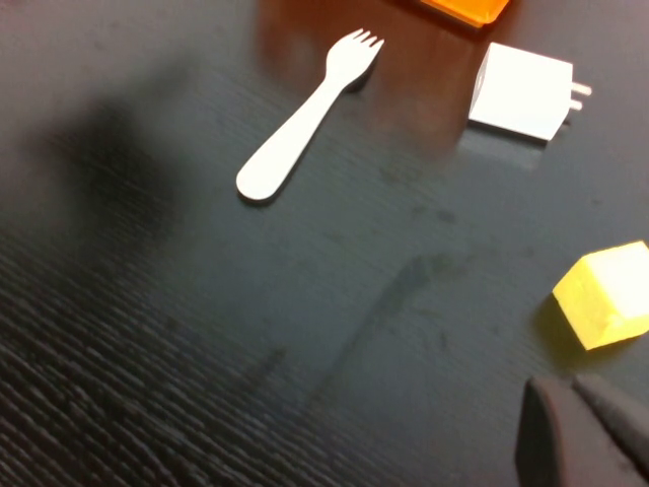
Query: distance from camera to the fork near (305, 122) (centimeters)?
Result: Maybe 36.8 cm.
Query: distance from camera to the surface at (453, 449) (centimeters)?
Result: Maybe 27.8 cm.
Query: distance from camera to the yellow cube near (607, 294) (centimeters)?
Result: Maybe 29.0 cm.
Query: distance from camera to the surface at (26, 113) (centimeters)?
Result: Maybe 34.6 cm.
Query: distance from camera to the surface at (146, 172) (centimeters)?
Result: Maybe 33.6 cm.
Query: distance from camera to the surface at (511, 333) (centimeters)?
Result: Maybe 31.3 cm.
